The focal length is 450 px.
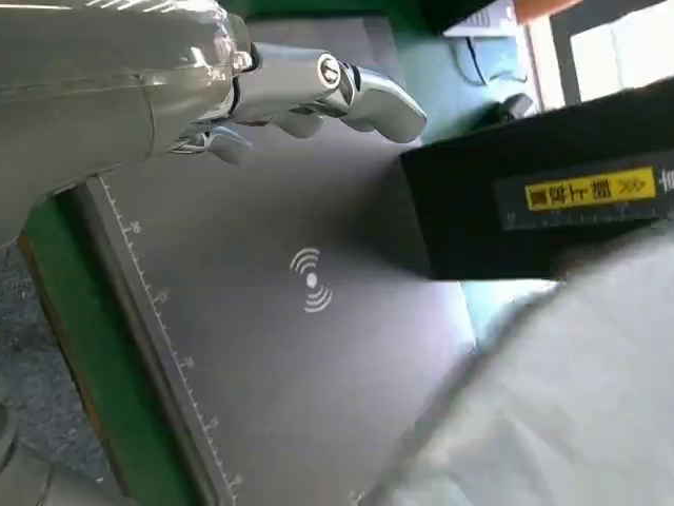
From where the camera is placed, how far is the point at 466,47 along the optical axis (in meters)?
0.633

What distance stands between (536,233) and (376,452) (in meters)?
0.241

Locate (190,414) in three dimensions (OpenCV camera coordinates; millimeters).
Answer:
(-97, 106, 290)

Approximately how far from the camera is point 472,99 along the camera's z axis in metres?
0.634

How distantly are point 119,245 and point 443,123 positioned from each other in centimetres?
43.4

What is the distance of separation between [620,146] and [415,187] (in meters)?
0.183

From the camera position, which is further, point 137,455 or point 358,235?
point 358,235

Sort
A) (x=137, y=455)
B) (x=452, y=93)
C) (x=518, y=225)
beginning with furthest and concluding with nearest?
(x=452, y=93) → (x=518, y=225) → (x=137, y=455)

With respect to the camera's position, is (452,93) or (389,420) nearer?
(389,420)

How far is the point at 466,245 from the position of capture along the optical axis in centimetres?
45.5

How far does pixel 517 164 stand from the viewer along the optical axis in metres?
0.395

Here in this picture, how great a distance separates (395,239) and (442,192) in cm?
6.6

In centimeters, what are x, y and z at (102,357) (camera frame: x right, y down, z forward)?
(-15.2, 6.8, 28.3)

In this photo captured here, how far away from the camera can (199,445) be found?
29.3 cm

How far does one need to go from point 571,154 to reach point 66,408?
0.935 m

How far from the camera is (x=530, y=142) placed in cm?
38.2

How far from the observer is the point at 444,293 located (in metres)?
0.504

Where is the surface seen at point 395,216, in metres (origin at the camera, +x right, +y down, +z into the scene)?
(0.058, -0.036, 0.457)

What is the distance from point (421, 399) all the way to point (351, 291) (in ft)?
0.477

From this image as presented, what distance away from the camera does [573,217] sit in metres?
0.377

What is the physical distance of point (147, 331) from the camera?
279 millimetres

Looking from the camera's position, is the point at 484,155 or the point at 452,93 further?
the point at 452,93

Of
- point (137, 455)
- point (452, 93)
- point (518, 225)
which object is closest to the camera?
point (137, 455)
